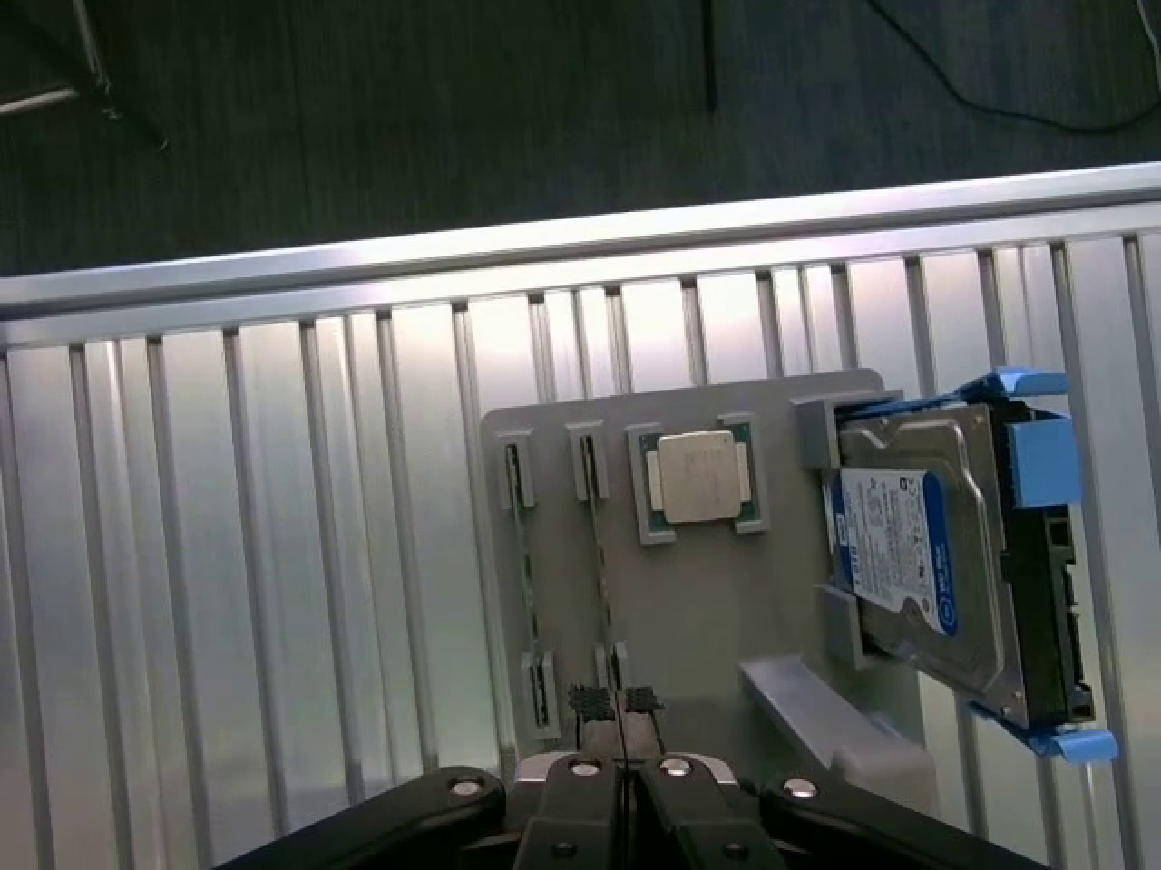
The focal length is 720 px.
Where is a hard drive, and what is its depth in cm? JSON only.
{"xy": [956, 571], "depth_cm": 24.1}
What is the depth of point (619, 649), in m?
0.35
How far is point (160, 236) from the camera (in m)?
1.20
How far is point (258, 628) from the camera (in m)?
0.36
